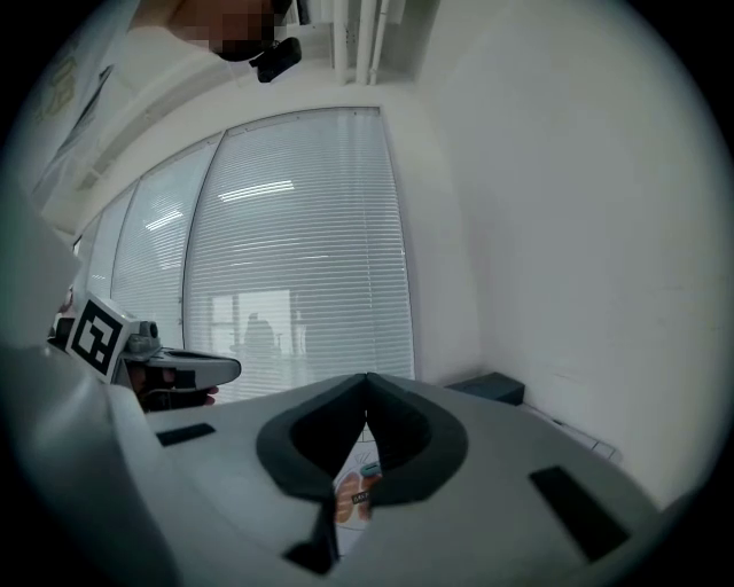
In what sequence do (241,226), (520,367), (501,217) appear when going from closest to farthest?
(520,367)
(501,217)
(241,226)

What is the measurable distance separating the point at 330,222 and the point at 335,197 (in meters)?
0.128

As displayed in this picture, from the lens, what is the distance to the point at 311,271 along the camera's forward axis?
672 mm

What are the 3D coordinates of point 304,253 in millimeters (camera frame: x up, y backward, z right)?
(153, -676, -257)

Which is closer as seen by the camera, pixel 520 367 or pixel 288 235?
pixel 520 367

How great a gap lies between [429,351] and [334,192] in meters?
0.789

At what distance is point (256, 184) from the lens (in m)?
0.691

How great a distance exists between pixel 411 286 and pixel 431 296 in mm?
93

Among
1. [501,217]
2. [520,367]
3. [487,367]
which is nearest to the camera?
[520,367]

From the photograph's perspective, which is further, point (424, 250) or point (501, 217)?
point (424, 250)

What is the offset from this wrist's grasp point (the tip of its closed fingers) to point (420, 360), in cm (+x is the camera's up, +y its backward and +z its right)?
(-21.5, -52.1, 21.0)

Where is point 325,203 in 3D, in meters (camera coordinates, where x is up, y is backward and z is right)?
(0.387, -0.704, -0.187)

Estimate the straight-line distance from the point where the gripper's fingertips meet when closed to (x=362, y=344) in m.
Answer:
0.572

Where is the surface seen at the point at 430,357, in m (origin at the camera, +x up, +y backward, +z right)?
(-0.257, -0.630, 0.246)

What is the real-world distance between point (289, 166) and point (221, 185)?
0.398m

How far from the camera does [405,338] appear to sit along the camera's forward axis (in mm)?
668

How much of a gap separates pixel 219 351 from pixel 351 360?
58.7 cm

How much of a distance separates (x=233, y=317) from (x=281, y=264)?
0.311 m

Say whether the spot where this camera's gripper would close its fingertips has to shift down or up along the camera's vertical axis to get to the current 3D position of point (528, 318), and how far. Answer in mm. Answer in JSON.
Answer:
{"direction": "down", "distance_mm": 28}

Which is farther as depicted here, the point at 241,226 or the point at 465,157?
the point at 241,226

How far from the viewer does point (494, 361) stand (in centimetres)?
54.3

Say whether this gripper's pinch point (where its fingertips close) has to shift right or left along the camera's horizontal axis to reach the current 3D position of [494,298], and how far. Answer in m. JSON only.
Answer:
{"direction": "right", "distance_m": 0.472}

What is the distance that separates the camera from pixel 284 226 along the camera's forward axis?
68.0cm

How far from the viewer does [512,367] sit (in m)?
0.458

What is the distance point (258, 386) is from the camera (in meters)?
0.602

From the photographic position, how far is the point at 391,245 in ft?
2.296

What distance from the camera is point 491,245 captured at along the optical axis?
0.545 metres
